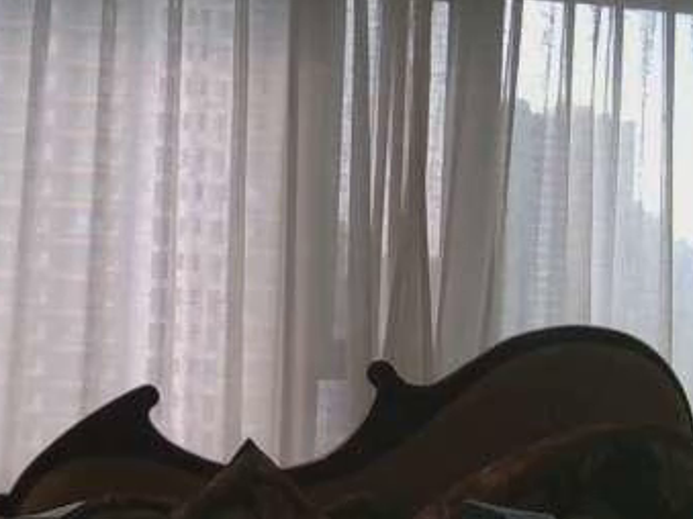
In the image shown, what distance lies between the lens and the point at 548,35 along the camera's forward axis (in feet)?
9.048

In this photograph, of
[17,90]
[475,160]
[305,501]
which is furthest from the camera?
[475,160]

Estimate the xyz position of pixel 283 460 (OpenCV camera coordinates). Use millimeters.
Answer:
(-192, 606, 2382)

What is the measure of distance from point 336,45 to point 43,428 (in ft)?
4.799

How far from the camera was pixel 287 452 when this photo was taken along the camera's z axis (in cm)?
238.5

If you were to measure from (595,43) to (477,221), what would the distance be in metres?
0.711

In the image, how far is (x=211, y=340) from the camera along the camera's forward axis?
7.823ft

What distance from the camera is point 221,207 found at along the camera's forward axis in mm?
2427

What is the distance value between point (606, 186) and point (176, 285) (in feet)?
4.671

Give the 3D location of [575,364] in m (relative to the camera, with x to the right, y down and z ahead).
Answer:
(0.533, 0.251, 1.964)

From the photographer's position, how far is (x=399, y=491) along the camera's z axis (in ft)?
5.805

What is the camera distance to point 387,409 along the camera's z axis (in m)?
1.890

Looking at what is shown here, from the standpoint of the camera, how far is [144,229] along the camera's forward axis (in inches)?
93.08

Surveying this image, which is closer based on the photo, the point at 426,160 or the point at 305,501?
the point at 305,501

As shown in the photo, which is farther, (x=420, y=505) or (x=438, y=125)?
(x=438, y=125)

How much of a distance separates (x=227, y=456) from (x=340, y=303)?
1.902ft

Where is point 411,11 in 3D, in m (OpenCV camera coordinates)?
(0.194, -0.774, 2.633)

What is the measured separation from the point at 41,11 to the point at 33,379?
3.586 ft

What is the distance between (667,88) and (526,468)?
163.7 cm

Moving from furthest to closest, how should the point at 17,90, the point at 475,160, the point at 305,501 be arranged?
1. the point at 475,160
2. the point at 17,90
3. the point at 305,501

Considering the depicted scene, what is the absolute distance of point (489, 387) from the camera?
1928 millimetres

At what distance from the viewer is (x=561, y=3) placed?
9.109 feet

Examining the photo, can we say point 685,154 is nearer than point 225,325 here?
No
